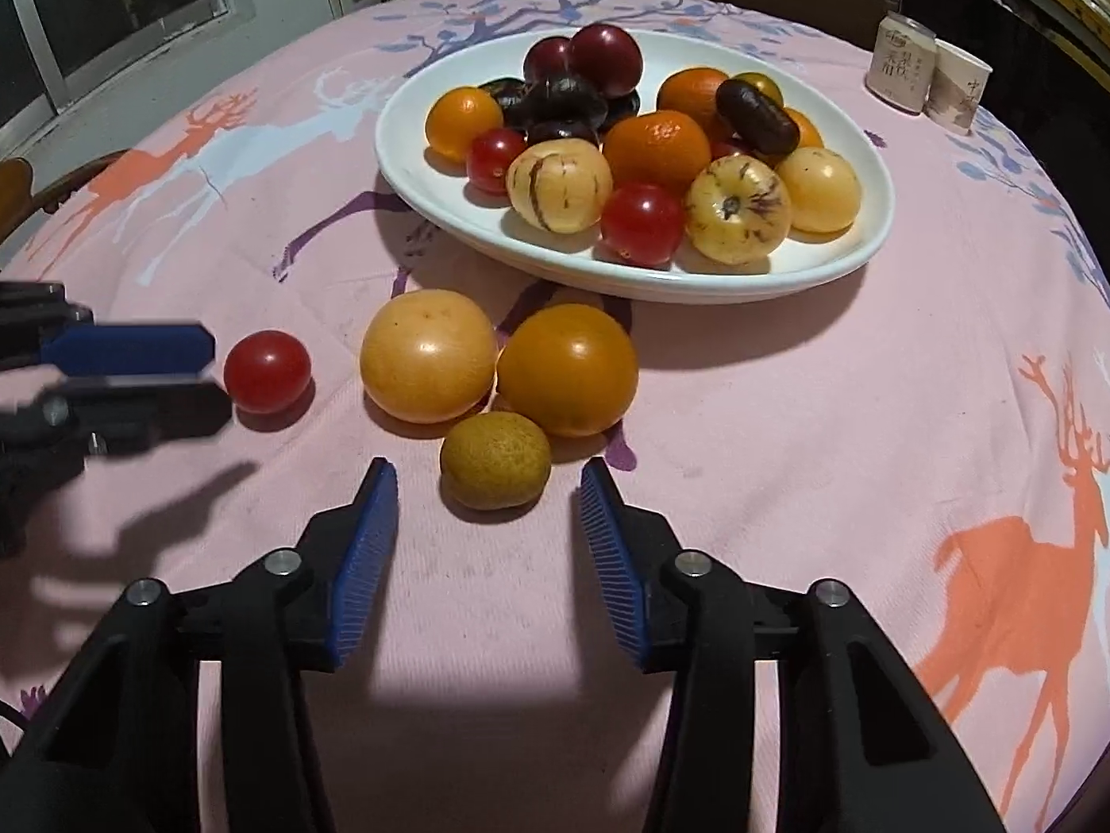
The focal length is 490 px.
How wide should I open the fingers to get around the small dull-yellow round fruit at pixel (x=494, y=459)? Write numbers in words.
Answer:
One inch
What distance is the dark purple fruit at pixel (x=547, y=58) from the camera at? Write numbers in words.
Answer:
Nine inches
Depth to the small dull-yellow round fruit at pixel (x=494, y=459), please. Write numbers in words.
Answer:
Five inches
